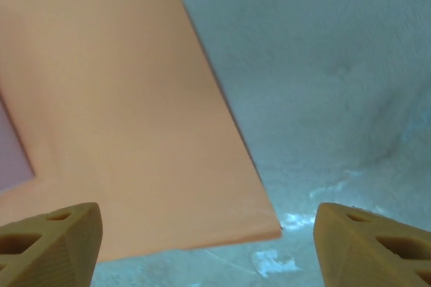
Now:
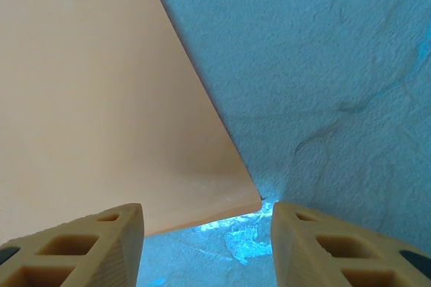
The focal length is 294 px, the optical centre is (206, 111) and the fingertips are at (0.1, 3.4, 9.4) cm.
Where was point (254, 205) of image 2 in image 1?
[275, 233]
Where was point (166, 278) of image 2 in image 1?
[200, 283]
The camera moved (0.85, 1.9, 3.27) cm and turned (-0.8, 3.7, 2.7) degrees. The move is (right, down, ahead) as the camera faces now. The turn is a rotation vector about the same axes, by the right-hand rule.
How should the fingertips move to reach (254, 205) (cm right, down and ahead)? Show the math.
In image 1: (275, 233)
Lens distortion: small
Without the rotation = (275, 233) rotated by (0.8, -3.7, -2.7) degrees = (260, 224)
Parallax in y = 224 - 205 = 19 px
Pixels from centre = 224 - 111 = 113 px
Depth = (focal length * move down - pixels from centre * move ahead) / parallax = (294 * 1.9 - 113 * 3.27) / 19 = (558.6 - 369.51) / 19 = 189.09 / 19 = 10.0 cm
Right of the camera = (x - centre x) * depth / focal length = (254 - 206) * 10.0 / 294 = 1.6 cm
Down from the camera = (y - centre y) * depth / focal length = (205 - 111) * 10.0 / 294 = 3.2 cm
From the fingertips = (right, down, depth) - fingertips = (1.6, 3.2, 10.0) - (0.1, 3.4, 9.4) = (1.5, -0.2, 0.6) cm
Between the fingers? maybe
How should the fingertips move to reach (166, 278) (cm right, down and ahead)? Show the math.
In image 1: (200, 283)
Lens distortion: small
Without the rotation = (200, 283) rotated by (0.8, -3.7, -2.7) degrees = (189, 278)
Parallax in x = 189 - 166 = 23 px
Pixels from centre = 189 - 206 = -17 px
Depth = (focal length * move right - pixels from centre * move ahead) / parallax = (294 * 0.85 - (-17) * 3.27) / 23 = (249.9 - (-55.59)) / 23 = 305.49 / 23 = 13.3 cm
Right of the camera = (x - centre x) * depth / focal length = (166 - 206) * 13.3 / 294 = -1.8 cm
Down from the camera = (y - centre y) * depth / focal length = (278 - 111) * 13.3 / 294 = 7.6 cm
From the fingertips = (right, down, depth) - fingertips = (-1.8, 7.6, 13.3) - (0.1, 3.4, 9.4) = (-1.9, 4.2, 3.9) cm
Between the fingers? no
